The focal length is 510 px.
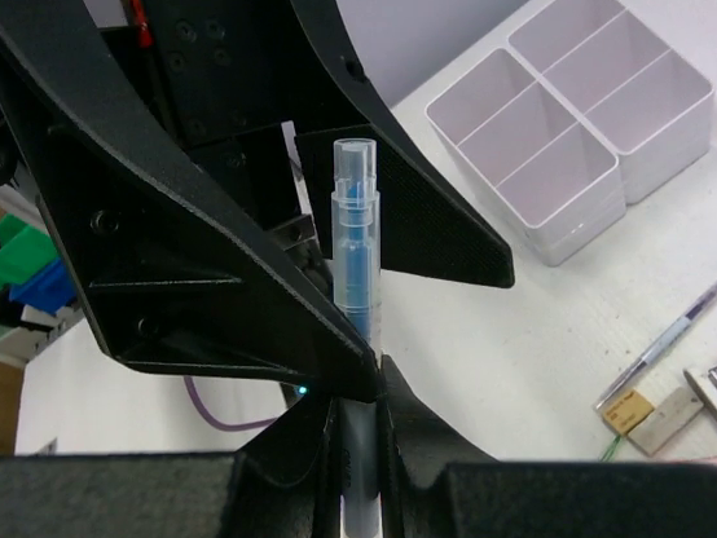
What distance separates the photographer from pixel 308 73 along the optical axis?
15.6 centimetres

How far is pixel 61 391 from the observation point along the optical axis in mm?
809

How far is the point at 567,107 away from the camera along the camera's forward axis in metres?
0.443

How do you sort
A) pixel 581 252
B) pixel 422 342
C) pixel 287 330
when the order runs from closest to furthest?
1. pixel 287 330
2. pixel 581 252
3. pixel 422 342

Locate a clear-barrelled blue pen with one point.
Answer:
(356, 234)

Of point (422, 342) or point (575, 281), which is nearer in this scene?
point (575, 281)

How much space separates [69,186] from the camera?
12.4 centimetres

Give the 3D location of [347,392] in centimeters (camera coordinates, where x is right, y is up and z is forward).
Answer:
(-0.2, -2.6, 10.7)

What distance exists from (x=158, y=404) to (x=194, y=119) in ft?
1.994

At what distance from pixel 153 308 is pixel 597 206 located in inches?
16.13

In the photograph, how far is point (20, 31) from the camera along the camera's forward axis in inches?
4.13

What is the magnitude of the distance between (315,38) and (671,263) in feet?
1.301

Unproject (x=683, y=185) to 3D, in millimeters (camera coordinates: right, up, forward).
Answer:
(296, 76, 457)

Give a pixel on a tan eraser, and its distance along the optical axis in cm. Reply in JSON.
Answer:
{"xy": [627, 414], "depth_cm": 37.4}

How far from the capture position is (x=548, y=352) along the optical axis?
1.452 ft

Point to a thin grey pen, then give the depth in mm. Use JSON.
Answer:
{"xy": [665, 342], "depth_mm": 391}

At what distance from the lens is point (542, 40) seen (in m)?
0.488

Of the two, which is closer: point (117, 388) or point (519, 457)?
point (519, 457)

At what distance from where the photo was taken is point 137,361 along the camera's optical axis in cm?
13.6

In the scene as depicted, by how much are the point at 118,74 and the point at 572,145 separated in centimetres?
42.0
